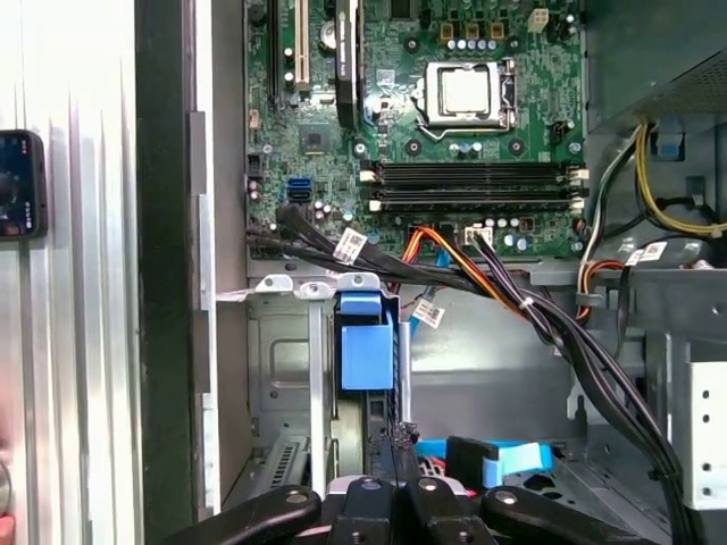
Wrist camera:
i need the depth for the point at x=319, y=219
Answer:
That's 31.9 cm.
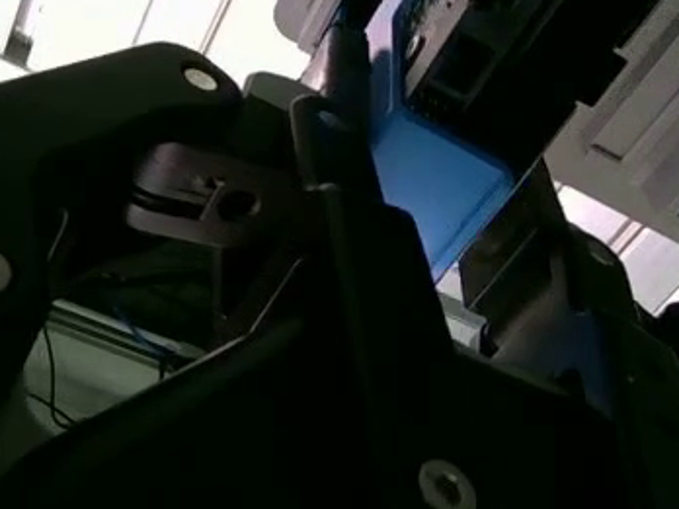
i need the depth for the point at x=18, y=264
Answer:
That's 6.8 cm.
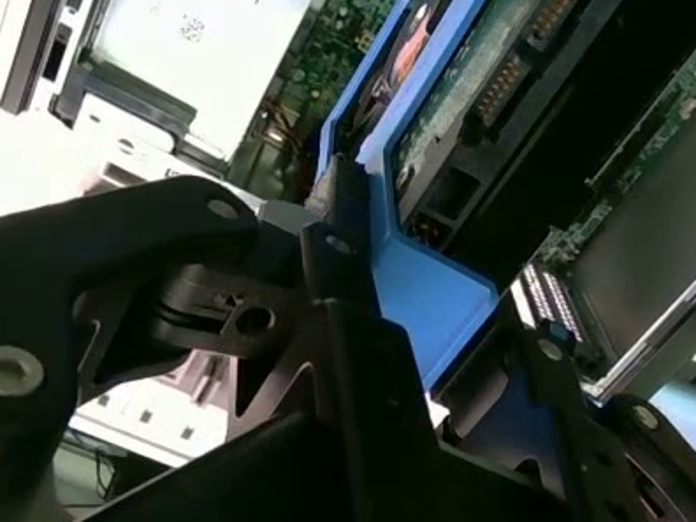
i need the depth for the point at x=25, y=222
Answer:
That's 8.7 cm.
